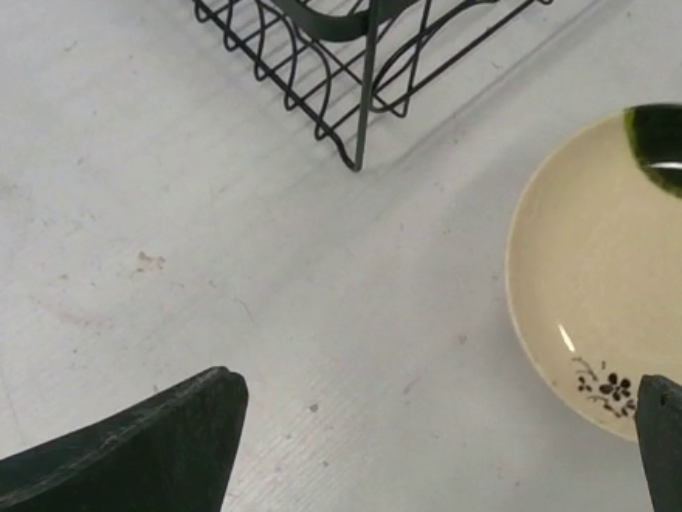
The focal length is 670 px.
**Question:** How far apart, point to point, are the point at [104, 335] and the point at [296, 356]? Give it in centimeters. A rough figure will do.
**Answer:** 11 centimeters

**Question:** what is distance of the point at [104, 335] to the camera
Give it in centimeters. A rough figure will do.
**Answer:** 40 centimeters

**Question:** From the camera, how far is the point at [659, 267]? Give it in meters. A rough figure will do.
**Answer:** 0.28 meters

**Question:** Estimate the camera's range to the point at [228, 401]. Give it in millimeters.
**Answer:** 145 millimeters

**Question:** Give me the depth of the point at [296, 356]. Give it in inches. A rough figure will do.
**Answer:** 15 inches

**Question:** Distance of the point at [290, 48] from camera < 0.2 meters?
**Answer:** no

